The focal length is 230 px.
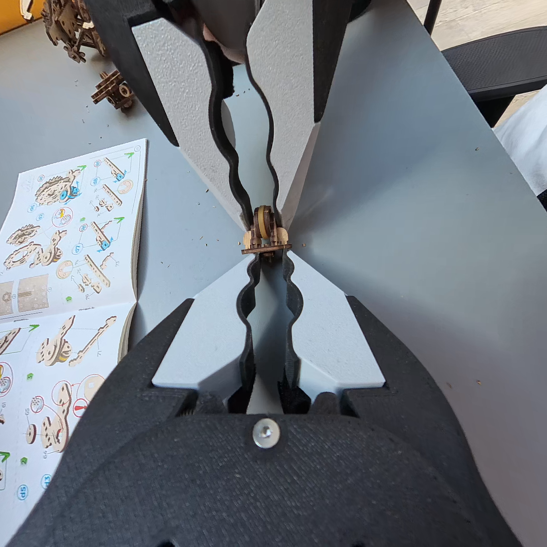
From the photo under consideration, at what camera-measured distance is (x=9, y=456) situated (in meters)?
0.143

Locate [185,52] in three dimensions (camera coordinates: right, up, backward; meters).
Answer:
(-0.034, 0.085, -0.089)

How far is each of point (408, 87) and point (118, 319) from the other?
0.892ft

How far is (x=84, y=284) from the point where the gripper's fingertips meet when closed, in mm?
144

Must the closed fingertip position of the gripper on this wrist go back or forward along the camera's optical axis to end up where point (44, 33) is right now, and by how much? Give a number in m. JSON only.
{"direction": "forward", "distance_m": 0.153}

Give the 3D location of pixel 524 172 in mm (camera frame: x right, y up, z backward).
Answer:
(196, 79, -179)

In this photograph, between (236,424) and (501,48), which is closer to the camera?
(236,424)

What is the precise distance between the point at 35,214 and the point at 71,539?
0.880ft

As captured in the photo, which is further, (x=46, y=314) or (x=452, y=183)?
(x=46, y=314)

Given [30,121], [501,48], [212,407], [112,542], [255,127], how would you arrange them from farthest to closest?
[501,48] > [30,121] > [255,127] > [212,407] > [112,542]

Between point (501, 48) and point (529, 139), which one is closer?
point (529, 139)

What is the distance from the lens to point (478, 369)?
0.119m

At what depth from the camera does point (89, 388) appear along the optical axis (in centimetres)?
14.2

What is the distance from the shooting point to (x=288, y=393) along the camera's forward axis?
0.131 meters

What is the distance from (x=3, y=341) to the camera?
6.64 inches

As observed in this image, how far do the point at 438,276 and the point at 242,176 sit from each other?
15.2 centimetres

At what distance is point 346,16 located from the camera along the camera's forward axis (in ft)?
0.263

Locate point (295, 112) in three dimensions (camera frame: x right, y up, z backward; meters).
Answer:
(0.009, 0.069, -0.099)

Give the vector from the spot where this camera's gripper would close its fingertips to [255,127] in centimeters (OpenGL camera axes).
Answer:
(-1.5, 10.8, -4.0)

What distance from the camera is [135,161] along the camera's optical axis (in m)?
0.206

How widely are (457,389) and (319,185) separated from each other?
0.146 meters

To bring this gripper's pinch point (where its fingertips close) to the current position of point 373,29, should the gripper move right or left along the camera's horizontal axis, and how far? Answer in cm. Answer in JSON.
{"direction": "right", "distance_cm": 8.8}

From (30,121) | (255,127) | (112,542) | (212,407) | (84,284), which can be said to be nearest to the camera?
(112,542)

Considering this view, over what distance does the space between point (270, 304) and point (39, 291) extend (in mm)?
182

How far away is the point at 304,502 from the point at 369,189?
0.165 meters

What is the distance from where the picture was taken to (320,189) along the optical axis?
16.5 cm

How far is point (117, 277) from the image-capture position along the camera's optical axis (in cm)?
16.8
